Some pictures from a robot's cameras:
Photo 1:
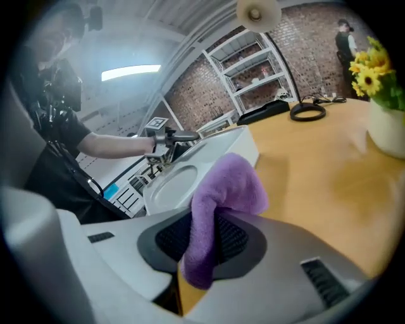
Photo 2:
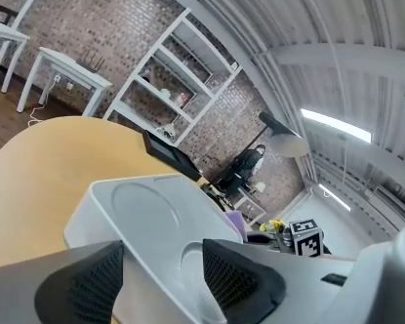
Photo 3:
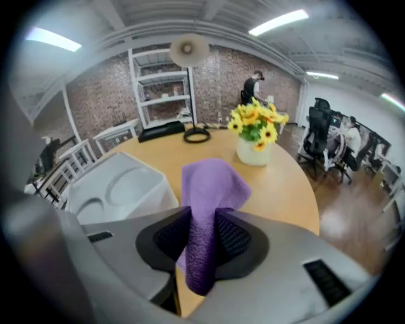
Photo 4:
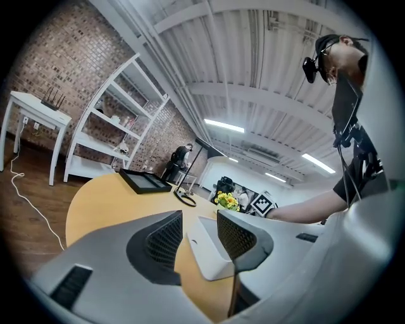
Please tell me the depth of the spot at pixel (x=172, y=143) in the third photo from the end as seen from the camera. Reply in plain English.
198.4 centimeters, roughly.
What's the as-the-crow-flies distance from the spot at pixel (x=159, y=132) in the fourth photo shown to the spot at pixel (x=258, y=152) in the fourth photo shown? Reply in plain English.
I'd say 375.1 centimeters.
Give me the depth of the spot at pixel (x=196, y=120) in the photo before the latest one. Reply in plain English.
It's 183.7 centimeters away.
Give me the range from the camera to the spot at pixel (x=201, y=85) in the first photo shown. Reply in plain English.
About 218.7 centimeters from the camera.
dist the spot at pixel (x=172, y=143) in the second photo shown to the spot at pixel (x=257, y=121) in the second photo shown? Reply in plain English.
approx 208.7 centimeters
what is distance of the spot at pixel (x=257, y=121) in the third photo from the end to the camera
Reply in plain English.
Around 317.6 centimeters.
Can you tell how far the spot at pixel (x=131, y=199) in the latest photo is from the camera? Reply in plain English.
I'd say 33.9 centimeters.
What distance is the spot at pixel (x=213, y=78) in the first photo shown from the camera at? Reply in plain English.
About 195.2 centimeters from the camera.
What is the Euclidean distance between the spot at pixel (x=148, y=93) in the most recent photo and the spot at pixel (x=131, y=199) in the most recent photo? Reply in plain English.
211.5 centimeters or so.
